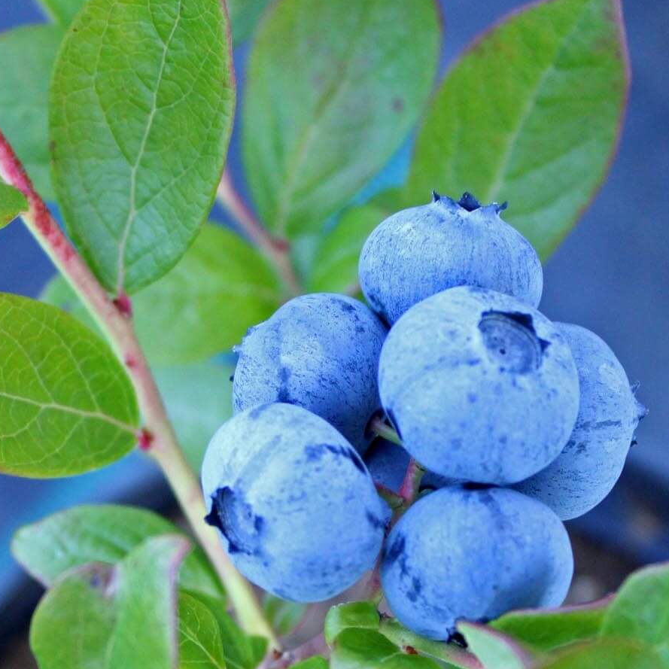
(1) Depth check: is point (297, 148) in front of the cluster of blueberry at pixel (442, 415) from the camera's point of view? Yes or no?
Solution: No.
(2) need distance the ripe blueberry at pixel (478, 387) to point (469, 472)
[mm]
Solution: 9 mm.
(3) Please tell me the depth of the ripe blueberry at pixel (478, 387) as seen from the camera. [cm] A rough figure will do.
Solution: 18 cm.
